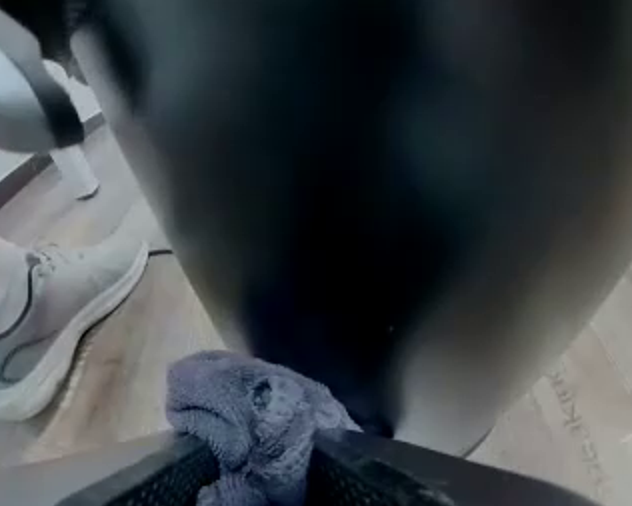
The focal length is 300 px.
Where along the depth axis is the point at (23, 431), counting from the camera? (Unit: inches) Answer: 8 in, roughly.
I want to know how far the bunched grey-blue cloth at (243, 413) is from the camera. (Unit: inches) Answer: Roughly 4 in from the viewpoint.
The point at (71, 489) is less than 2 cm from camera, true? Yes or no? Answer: No
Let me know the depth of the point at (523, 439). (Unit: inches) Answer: Looks like 7 in.
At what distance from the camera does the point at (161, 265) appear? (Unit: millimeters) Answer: Roughly 385 mm from the viewpoint.
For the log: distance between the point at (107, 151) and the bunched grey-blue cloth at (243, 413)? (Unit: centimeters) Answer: 125 cm
